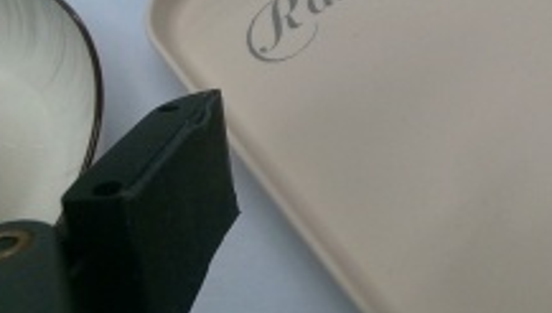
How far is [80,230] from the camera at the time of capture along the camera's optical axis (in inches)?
3.12

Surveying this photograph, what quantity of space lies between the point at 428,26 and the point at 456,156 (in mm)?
59

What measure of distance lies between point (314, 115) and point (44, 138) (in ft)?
0.336

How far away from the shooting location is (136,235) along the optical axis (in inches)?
3.09

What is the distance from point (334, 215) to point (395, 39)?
2.95 inches

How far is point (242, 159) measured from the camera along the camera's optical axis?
20.2 centimetres

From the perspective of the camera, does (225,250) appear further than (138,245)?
Yes

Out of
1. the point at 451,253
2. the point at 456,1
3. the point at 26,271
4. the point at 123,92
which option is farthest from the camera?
the point at 123,92

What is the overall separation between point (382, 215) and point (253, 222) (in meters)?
0.044

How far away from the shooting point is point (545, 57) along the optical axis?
185 mm

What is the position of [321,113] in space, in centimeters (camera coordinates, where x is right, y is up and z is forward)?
(1.7, 1.6, 20.0)

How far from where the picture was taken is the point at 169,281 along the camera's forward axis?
0.285 ft

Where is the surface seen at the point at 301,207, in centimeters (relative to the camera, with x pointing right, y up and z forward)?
(0.9, -1.7, 18.3)

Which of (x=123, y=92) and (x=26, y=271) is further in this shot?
(x=123, y=92)

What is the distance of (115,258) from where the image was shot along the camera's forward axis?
79mm

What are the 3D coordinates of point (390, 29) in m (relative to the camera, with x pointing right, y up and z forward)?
(0.045, 0.050, 0.210)

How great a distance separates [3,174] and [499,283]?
0.589ft

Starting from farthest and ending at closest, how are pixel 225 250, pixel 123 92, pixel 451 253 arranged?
pixel 123 92, pixel 225 250, pixel 451 253

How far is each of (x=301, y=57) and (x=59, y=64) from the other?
0.093 m

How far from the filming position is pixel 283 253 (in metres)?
0.181

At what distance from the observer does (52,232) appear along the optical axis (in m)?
0.079

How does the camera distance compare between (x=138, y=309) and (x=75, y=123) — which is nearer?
(x=138, y=309)

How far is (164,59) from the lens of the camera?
0.219m
